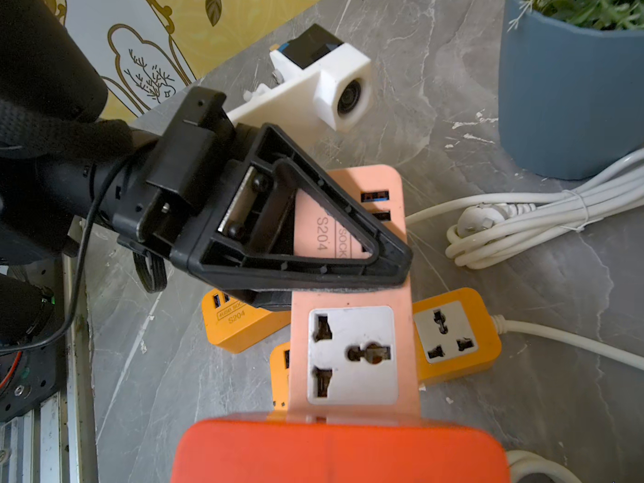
To reach the strip near column 352, row 353, the plug near column 479, row 219 would have to move horizontally in the image, toward the left.
For the strip near column 352, row 353 versus the plug near column 479, row 219 in the camera frame, the vertical direction is down.
Pushing the strip near column 352, row 353 to the plug near column 479, row 219 moves it, in depth from the camera, farther
